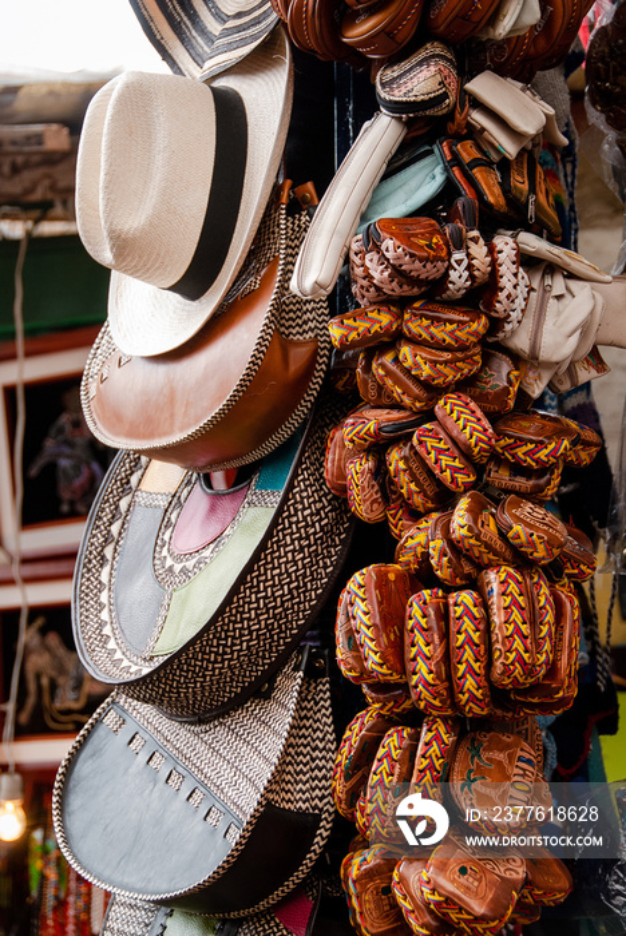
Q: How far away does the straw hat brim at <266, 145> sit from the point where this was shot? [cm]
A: 117 cm.
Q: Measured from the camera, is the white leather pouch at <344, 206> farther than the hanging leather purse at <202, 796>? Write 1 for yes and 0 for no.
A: 0
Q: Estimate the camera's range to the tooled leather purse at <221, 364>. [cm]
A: 115 cm.
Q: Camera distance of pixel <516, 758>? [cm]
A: 96 cm.
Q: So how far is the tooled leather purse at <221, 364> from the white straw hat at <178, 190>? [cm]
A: 16 cm.
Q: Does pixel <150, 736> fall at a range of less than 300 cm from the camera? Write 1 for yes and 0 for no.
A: 1
